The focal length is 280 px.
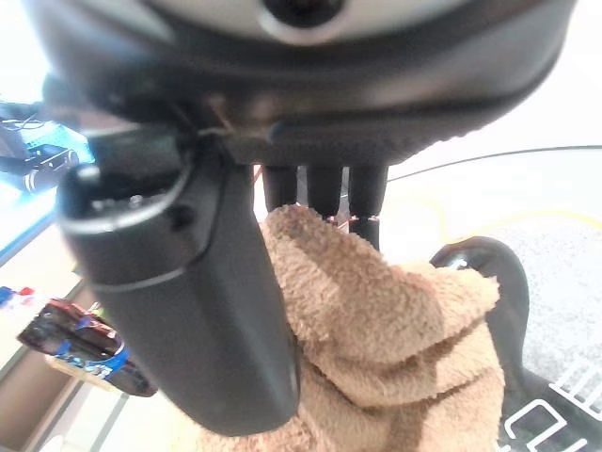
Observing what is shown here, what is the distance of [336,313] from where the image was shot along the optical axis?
0.255ft

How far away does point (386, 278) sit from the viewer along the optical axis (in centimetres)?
7.8

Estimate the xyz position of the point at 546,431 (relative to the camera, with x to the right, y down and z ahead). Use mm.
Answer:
(123, 97, 138)

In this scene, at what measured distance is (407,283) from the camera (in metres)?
0.079

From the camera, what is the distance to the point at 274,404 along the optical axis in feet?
0.254

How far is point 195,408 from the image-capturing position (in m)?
0.073

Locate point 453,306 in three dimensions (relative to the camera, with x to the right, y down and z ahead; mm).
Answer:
(45, 21, 83)

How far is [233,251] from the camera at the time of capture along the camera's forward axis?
0.061m

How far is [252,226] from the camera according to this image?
0.066m

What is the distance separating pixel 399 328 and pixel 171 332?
0.188ft

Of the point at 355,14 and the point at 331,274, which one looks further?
the point at 331,274

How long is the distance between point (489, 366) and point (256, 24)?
113 mm

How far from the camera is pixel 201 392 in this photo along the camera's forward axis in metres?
0.070

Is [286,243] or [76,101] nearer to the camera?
[76,101]

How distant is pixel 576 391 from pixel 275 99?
0.647 ft

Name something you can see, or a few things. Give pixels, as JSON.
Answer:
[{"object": "cloth", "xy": [376, 329]}]

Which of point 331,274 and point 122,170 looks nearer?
point 122,170

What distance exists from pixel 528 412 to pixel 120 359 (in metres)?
0.435
